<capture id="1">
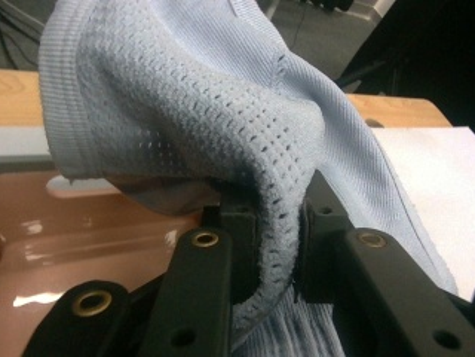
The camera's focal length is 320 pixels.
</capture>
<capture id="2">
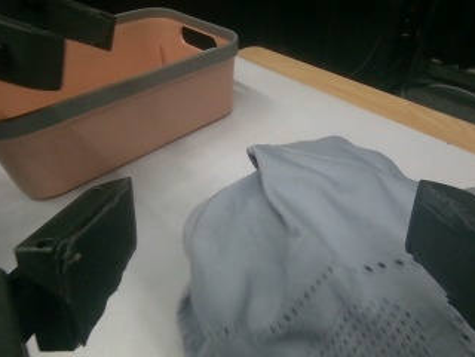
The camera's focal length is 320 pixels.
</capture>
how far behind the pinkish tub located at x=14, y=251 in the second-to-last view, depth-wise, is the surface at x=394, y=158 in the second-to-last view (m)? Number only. 0.257
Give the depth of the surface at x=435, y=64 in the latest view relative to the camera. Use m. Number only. 1.893
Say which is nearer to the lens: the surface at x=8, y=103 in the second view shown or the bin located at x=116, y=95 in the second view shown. bin located at x=116, y=95 in the second view shown
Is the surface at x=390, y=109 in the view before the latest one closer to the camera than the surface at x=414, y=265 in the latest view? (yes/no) No
